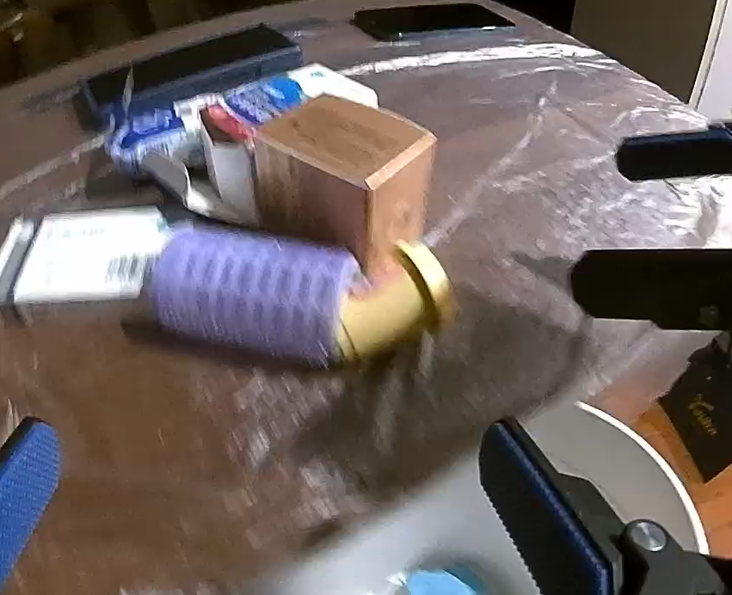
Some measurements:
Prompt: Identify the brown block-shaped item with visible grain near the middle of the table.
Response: It is a wooden block or box.

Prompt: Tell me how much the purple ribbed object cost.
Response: Can't tell its price from a photo.

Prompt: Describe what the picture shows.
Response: A tabletop under a clear plastic cover holds a purple and yellow ribbed object, a wooden block, some packages and dark flat items, with gripper fingers and a round pale container in the foreground.

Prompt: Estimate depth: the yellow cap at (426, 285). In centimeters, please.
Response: 17.7 cm

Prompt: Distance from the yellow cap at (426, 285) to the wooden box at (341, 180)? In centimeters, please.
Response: 4.5 cm

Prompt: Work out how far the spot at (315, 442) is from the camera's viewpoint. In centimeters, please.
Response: 16.7 cm

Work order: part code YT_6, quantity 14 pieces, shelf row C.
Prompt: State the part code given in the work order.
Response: The part code is YT_6.

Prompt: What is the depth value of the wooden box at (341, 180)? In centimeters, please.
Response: 17.4 cm

